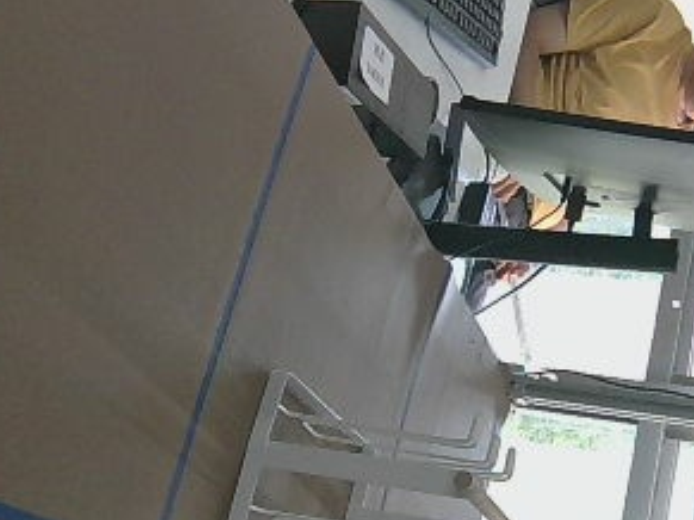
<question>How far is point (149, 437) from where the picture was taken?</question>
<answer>Roughly 69.7cm</answer>
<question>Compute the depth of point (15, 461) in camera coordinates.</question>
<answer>Roughly 58.6cm</answer>
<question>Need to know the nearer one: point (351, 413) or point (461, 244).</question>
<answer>Point (351, 413)</answer>
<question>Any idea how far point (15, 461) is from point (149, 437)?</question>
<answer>Roughly 12.1cm</answer>
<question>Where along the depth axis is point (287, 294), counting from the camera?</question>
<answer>Roughly 85.7cm</answer>
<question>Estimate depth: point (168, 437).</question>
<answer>Roughly 71.7cm</answer>
